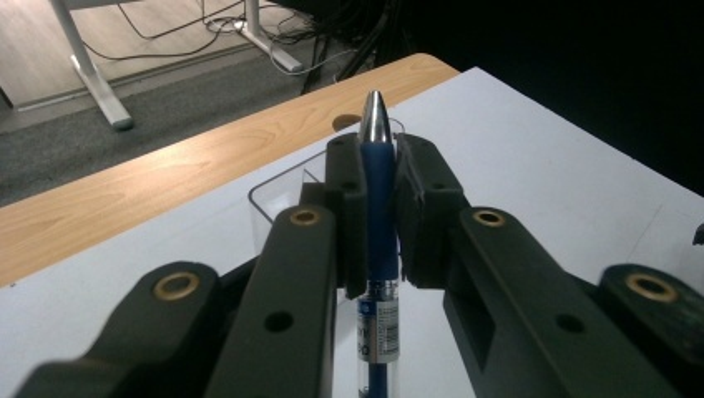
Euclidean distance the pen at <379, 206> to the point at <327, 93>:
41 centimetres
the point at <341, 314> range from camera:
27 centimetres
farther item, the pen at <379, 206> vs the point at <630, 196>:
The point at <630, 196>
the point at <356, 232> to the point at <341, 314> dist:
20 centimetres
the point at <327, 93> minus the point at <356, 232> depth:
41 centimetres
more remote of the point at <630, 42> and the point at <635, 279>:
The point at <630, 42>
